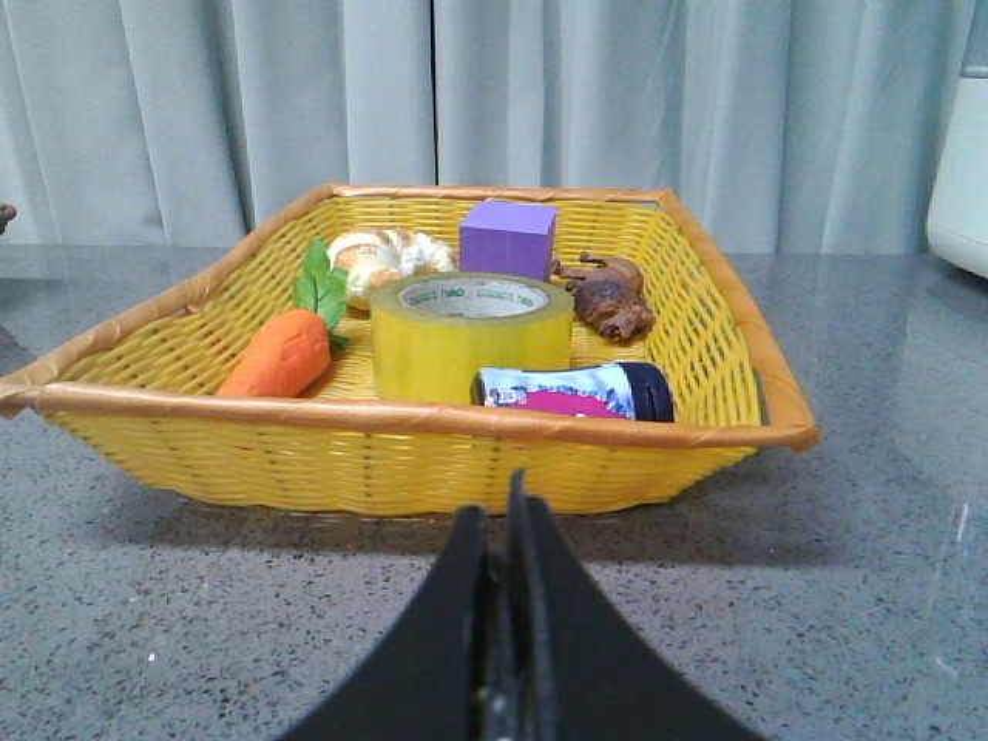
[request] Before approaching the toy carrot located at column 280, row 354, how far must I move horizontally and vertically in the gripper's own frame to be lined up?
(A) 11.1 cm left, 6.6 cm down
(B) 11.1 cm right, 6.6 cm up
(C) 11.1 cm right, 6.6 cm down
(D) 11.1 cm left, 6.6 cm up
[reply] (A)
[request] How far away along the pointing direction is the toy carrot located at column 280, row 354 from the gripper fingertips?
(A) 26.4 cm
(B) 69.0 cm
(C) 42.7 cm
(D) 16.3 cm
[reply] (A)
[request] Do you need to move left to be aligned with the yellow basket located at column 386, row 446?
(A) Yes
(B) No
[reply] (A)
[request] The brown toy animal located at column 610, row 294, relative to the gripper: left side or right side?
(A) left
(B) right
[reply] (B)
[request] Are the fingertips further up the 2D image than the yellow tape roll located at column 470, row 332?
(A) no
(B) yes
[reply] (A)
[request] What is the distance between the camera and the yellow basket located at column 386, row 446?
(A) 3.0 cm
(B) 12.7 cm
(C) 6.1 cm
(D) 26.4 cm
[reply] (D)
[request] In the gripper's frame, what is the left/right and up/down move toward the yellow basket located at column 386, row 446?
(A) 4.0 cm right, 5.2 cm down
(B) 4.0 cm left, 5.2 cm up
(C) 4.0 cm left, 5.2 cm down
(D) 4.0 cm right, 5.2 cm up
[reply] (C)
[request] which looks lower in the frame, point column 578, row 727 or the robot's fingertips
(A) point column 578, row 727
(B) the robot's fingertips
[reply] (A)
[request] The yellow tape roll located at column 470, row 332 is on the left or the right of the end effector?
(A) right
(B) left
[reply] (B)
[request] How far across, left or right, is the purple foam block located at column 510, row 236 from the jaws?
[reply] 0.8 cm right
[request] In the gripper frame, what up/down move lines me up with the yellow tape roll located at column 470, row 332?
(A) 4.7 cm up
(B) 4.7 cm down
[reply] (B)
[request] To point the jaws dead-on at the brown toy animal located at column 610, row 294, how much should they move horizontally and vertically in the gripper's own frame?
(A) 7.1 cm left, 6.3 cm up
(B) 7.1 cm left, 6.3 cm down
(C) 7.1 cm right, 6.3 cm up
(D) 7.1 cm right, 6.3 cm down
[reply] (D)
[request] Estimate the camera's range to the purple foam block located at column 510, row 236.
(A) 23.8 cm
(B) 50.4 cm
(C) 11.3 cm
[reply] (B)
